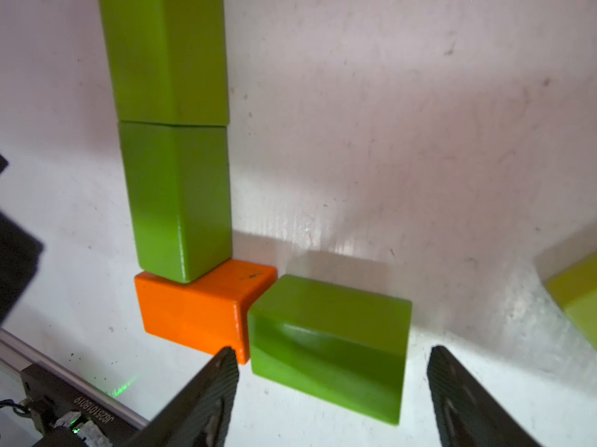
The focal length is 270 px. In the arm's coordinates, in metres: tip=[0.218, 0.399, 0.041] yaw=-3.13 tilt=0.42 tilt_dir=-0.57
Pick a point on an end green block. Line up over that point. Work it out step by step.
End green block: at (331, 323)
Spot straight below the gripper: (340, 359)
Offset right in the image ~ -0.005 m
Offset up in the image ~ 0.009 m
Image right, in the arm's axes = (cos(yaw), sin(yaw)) = (cos(-3.13), sin(-3.13)) = (-1.000, -0.012)
Image up, in the arm's axes = (-sin(yaw), cos(yaw)) = (0.012, -1.000)
Move = offset right * image right + offset up * image up = -0.005 * (-1.000, -0.012) + 0.009 * (0.012, -1.000) = (0.005, -0.009) m
New position = tip + move = (0.218, 0.399) + (0.005, -0.009) = (0.223, 0.390) m
Distance to move = sqrt(0.005**2 + (-0.009)**2) = 0.010 m
Lined up before the move (within 0.02 m)? 0.010 < 0.02, so yes
